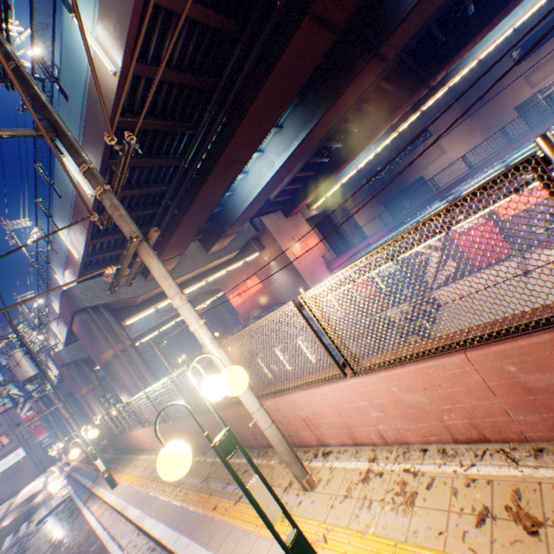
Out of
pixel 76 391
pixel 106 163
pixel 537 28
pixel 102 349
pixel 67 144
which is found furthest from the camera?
pixel 537 28

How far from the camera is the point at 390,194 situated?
43156 millimetres

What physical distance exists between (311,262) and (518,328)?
27.3 metres

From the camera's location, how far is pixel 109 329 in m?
16.4

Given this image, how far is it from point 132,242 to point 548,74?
45902 millimetres

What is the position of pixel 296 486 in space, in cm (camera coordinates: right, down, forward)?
(28, 303, 401)

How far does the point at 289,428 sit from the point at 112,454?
17.5 metres

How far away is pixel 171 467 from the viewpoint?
2.22 metres

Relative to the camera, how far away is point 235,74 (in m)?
9.05

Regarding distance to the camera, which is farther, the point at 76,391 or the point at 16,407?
the point at 16,407

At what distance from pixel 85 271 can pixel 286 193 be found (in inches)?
734

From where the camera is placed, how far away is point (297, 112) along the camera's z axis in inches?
545

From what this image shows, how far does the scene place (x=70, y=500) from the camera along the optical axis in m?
13.7

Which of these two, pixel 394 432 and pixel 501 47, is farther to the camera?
pixel 501 47

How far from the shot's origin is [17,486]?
42281 millimetres

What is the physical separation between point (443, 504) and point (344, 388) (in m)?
1.40

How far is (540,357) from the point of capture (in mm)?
2211

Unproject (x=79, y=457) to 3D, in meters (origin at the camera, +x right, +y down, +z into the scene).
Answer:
(-19.79, 18.06, 27.72)

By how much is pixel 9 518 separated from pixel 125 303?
20.9 metres

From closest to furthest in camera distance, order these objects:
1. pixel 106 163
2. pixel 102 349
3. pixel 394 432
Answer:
pixel 394 432, pixel 106 163, pixel 102 349

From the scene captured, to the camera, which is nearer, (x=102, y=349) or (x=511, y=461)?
(x=511, y=461)

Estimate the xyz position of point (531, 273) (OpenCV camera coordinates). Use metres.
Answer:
(15.70, -0.19, 17.06)

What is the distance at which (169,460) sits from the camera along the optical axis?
223 centimetres
